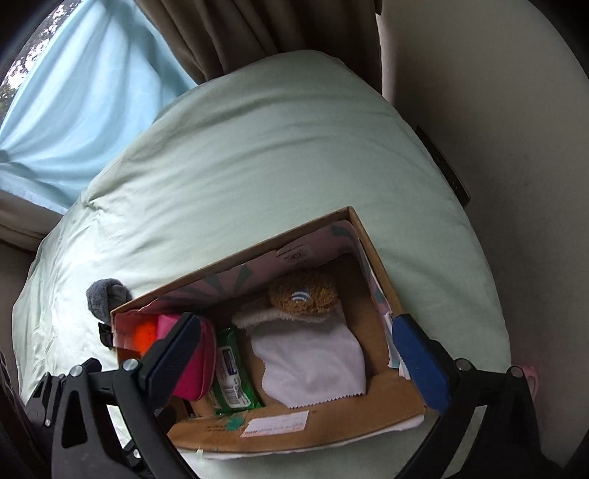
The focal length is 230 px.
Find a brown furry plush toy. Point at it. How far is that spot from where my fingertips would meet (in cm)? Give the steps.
Where the fingertips would meet: at (296, 314), depth: about 12.9 cm
Brown furry plush toy: at (305, 292), depth: about 21.0 cm
Ahead = object depth - fingertip depth = 21.0 - 12.9 = 8.1 cm
Right of the fingertips: about 0.9 cm
Down from the fingertips: about 0.1 cm
Distance = sqrt(ahead^2 + right^2 + down^2) = sqrt(8.1^2 + 0.9^2 + 0.1^2) = 8.2 cm
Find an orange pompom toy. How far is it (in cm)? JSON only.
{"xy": [146, 333], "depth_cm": 22.1}
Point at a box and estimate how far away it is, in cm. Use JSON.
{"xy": [334, 243], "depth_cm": 21.0}
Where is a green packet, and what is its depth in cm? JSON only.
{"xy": [232, 393], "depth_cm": 21.7}
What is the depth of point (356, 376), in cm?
18.0
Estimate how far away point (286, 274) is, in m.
0.23
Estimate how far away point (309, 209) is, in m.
0.29
